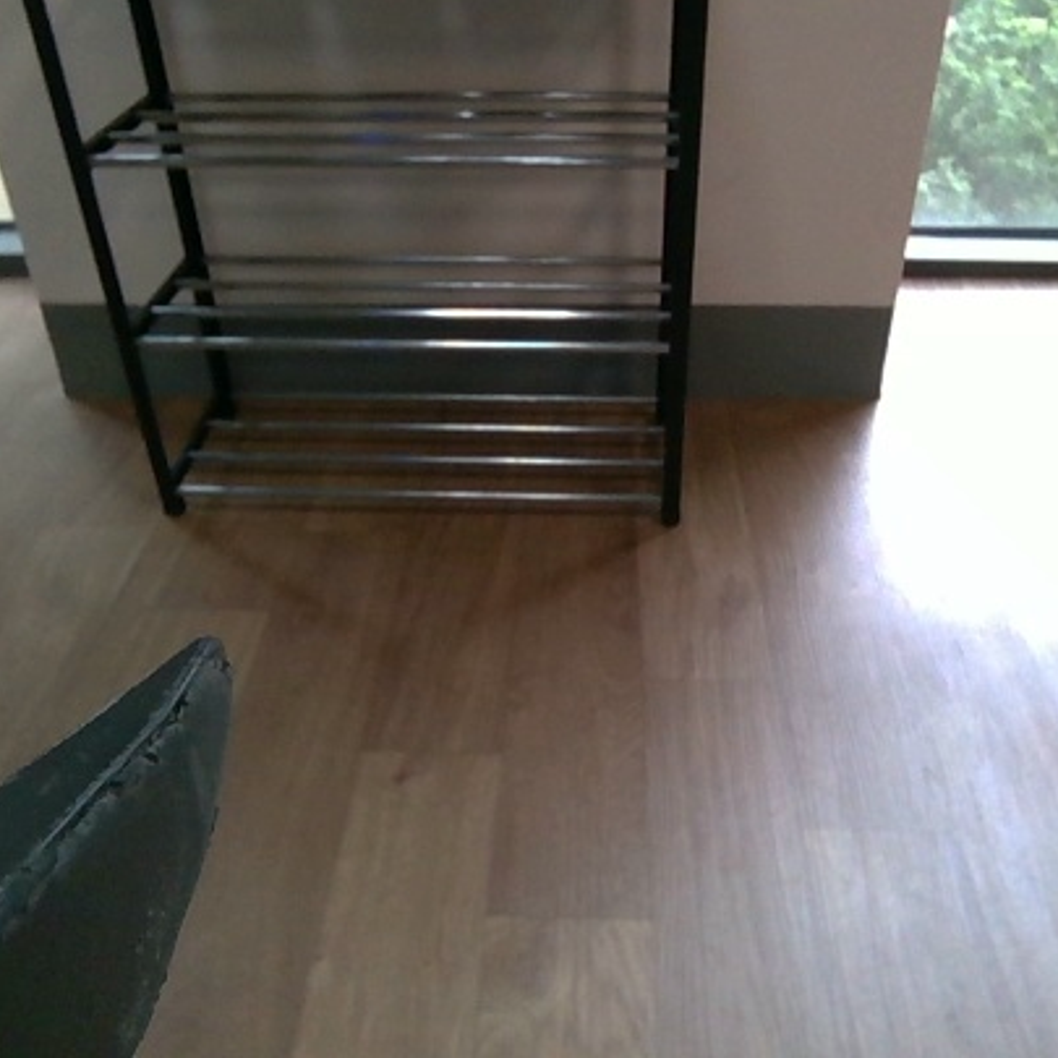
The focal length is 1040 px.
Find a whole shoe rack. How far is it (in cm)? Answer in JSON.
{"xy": [625, 424], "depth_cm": 108.2}
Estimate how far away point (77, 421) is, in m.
1.12
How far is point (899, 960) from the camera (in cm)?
60.7
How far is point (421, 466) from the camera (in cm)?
102.8
